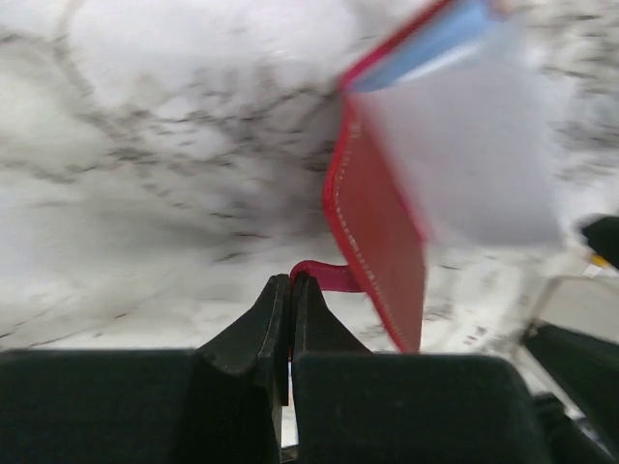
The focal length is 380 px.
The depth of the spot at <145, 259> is 155 mm.
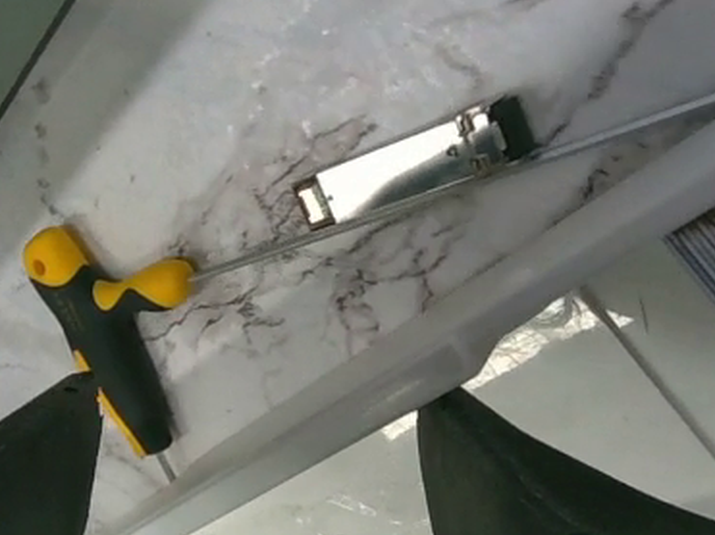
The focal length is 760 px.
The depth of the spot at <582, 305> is 172 mm.
